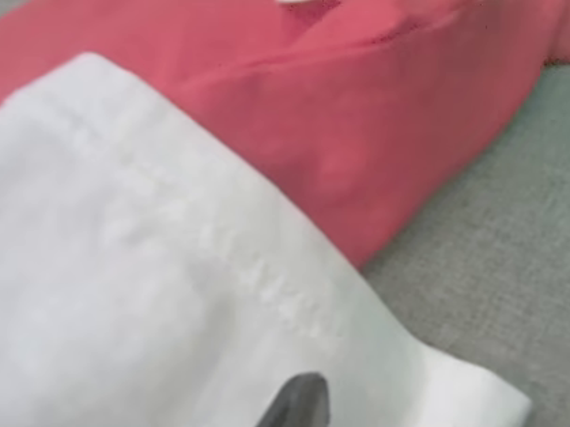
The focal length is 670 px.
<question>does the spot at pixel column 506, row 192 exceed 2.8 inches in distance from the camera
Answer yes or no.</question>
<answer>yes</answer>
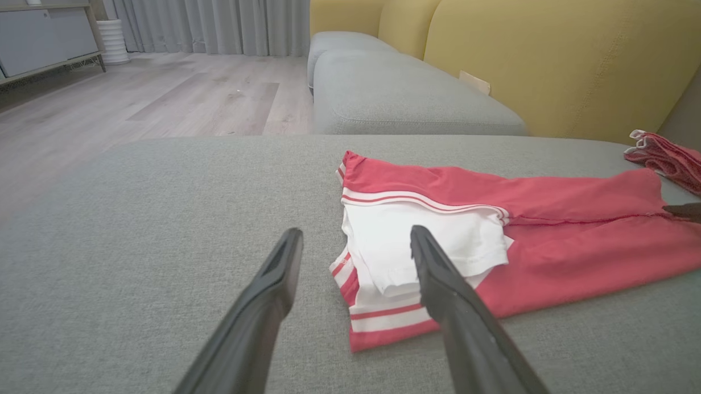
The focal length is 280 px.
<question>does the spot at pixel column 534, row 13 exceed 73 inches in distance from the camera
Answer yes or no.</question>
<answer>no</answer>
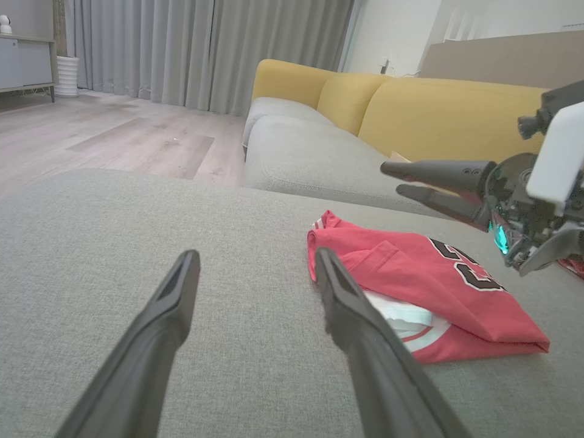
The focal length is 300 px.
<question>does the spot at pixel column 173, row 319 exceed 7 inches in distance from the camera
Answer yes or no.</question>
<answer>no</answer>
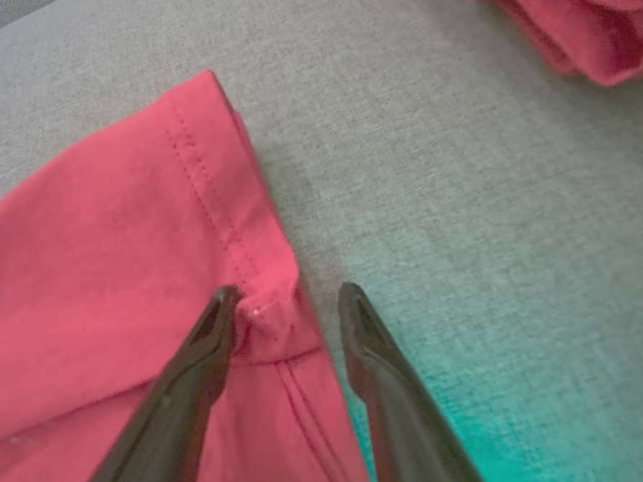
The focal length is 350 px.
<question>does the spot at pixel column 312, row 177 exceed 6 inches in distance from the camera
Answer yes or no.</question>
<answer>no</answer>
